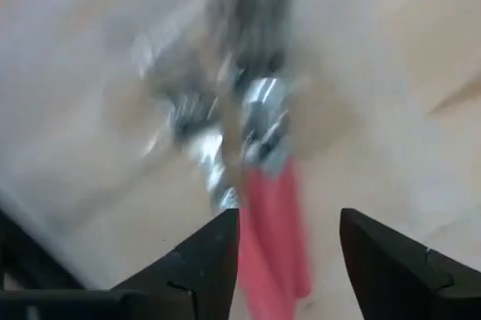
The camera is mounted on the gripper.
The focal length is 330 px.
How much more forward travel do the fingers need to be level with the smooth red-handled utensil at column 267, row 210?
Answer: 7.6 centimeters
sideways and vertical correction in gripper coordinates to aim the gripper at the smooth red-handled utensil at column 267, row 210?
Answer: 0.8 centimeters to the left and 3.4 centimeters down
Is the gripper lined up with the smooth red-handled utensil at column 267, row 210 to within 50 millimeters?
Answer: Yep
